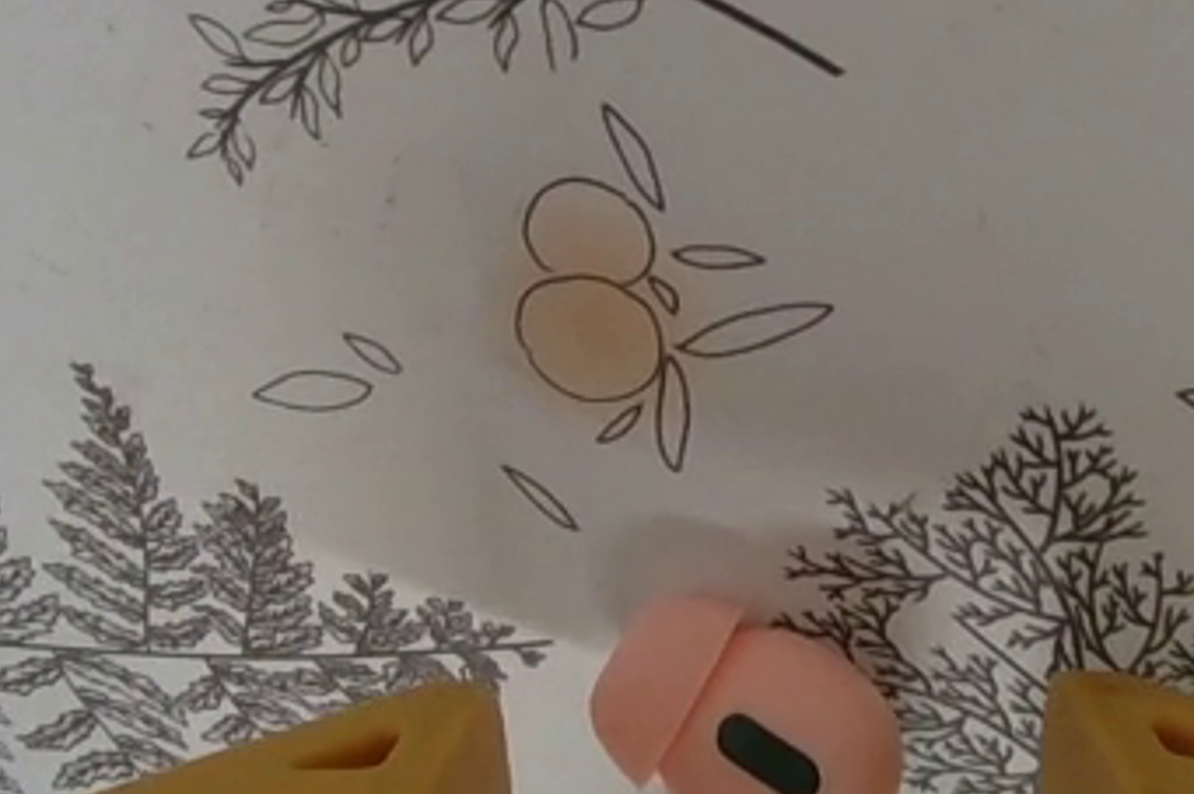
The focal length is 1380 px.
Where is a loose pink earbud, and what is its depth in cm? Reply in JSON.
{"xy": [751, 739], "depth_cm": 8.9}
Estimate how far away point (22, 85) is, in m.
0.093
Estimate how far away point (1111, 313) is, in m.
0.084
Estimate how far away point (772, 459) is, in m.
0.094
